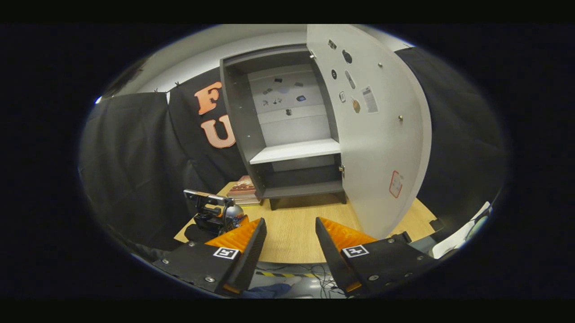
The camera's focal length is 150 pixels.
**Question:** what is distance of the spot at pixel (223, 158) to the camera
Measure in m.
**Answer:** 0.913 metres

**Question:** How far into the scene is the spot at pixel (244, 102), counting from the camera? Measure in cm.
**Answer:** 56.4 centimetres

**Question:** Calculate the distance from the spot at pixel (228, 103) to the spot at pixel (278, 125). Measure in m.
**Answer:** 0.360 metres

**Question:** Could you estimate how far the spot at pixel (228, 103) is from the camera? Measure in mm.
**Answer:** 432 millimetres

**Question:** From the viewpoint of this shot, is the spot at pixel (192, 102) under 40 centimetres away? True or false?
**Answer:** False

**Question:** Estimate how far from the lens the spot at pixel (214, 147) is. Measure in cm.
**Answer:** 88.4 centimetres

